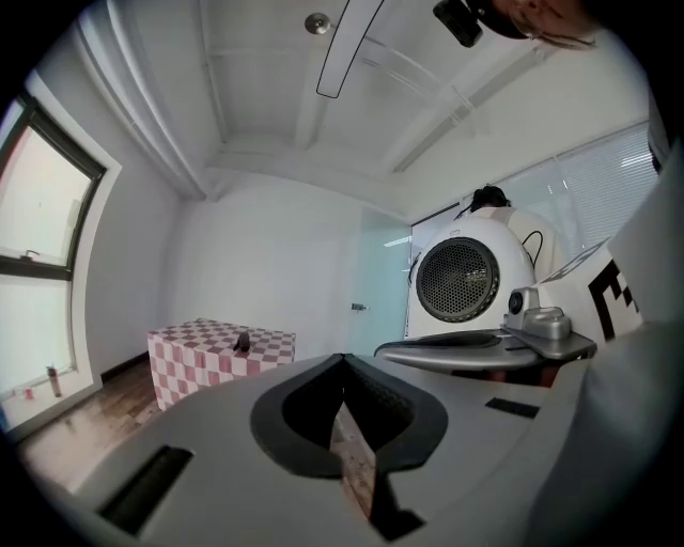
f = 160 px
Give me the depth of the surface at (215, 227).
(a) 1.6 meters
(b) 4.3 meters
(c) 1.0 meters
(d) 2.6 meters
a

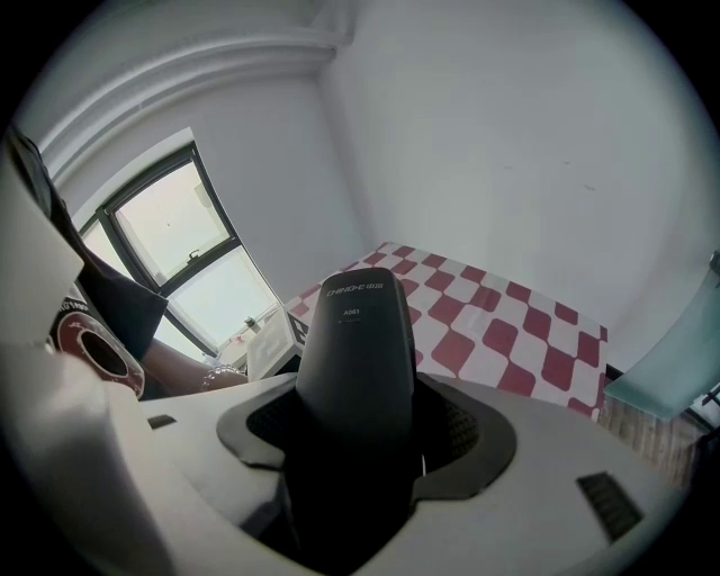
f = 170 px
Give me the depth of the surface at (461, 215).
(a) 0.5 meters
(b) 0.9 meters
b

